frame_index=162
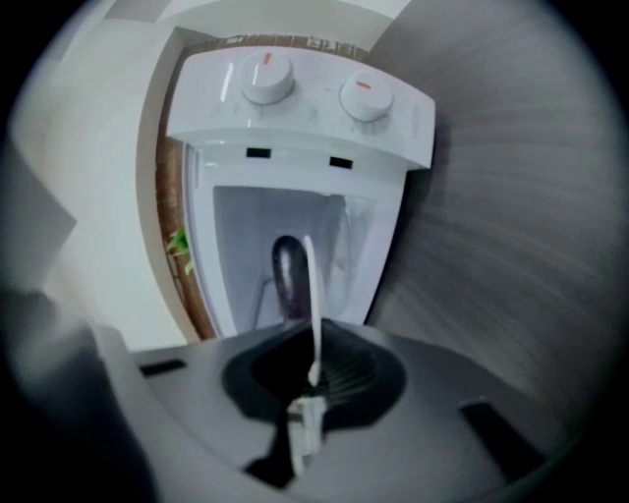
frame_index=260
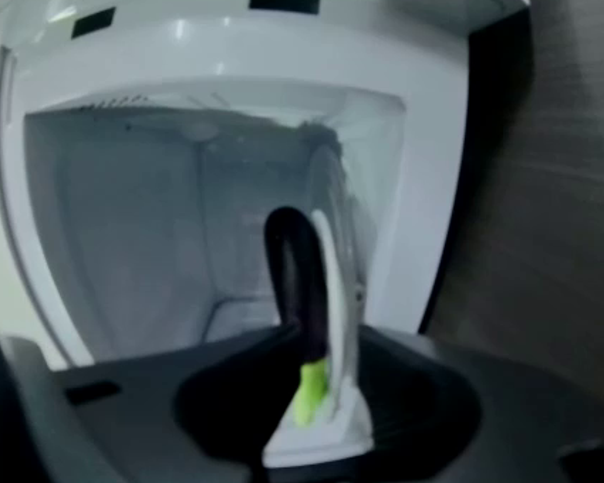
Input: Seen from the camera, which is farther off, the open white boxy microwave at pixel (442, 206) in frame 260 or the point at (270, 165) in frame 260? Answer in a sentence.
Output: That's the point at (270, 165) in frame 260.
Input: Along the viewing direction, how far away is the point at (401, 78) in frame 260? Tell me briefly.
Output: 2.4 inches from the camera.
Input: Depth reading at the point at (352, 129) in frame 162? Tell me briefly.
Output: About 3.6 inches.
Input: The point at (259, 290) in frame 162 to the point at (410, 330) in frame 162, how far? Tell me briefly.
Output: approx 13.9 inches
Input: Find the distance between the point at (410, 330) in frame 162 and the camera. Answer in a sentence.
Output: Its depth is about 5.7 inches.
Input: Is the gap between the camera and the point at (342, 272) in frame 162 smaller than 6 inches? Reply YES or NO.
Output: NO.
